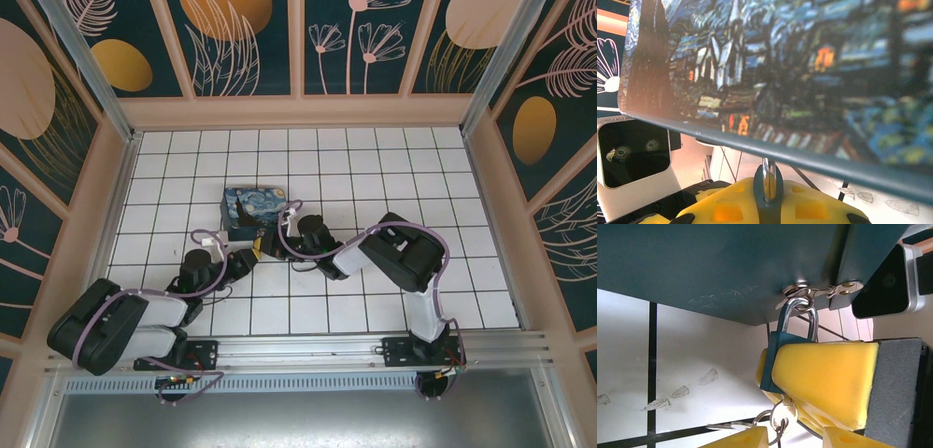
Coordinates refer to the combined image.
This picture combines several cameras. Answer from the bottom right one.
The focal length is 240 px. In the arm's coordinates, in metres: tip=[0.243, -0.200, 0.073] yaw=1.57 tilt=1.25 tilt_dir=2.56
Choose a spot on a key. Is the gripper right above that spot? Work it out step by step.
Key: at (781, 412)
Where the gripper would land: (687, 444)
Error right in the picture ≈ 0.001 m
Error up in the picture ≈ 0.011 m
Picture right, in the arm's axes = (cos(yaw), sin(yaw)) = (cos(1.57), sin(1.57)) = (0.001, 1.000)
Picture up, in the arm's axes = (-sin(yaw), cos(yaw)) = (-1.000, 0.001)
Move = error right · picture right + error up · picture up = 0.001 · (0.001, 1.000) + 0.011 · (-1.000, 0.001) = (-0.011, 0.001) m
New position = tip + move = (0.243, -0.200) + (-0.011, 0.001) = (0.232, -0.199) m
Length of the move = √((-0.011)² + 0.001²) = 0.011 m
Lined up (within 0.02 m)? 0.011 < 0.02, so yes
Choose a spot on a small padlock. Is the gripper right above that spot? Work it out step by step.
Small padlock: at (770, 363)
Where the gripper would land: (687, 444)
Error right in the picture ≈ -0.014 m, ignoring height (the point only appears right of the landing spot because of the viewpoint)
Error up in the picture ≈ 0.027 m
Picture right, in the arm's axes = (cos(yaw), sin(yaw)) = (cos(1.57), sin(1.57)) = (0.001, 1.000)
Picture up, in the arm's axes = (-sin(yaw), cos(yaw)) = (-1.000, 0.001)
Move = error right · picture right + error up · picture up = -0.014 · (0.001, 1.000) + 0.027 · (-1.000, 0.001) = (-0.027, -0.014) m
New position = tip + move = (0.243, -0.200) + (-0.027, -0.014) = (0.216, -0.214) m
Length of the move = √((-0.027)² + (-0.014)²) = 0.030 m
Lined up (within 0.02 m)? 0.030 ≥ 0.02, so no
